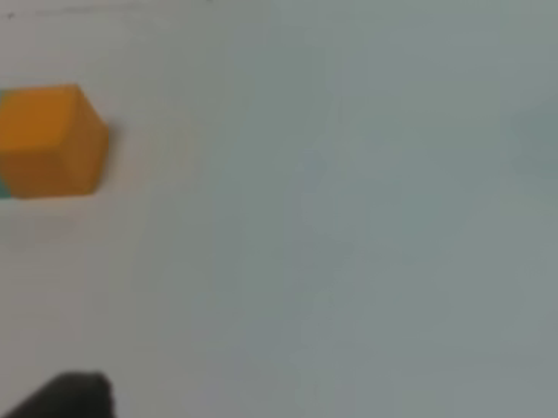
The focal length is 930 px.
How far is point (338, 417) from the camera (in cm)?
37.5
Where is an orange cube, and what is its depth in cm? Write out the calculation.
Location: (46, 140)
Edges: (41, 87), (48, 197)
Size in pixels = √((48 − 41)² + (197 − 87)²) = 110 px
Actual size ≈ 5.4 cm
Distance = focal length × actual size ÷ size in pixels = 930 × 5.4 ÷ 110 = 45.7 cm
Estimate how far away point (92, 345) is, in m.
0.410
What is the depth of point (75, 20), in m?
0.548
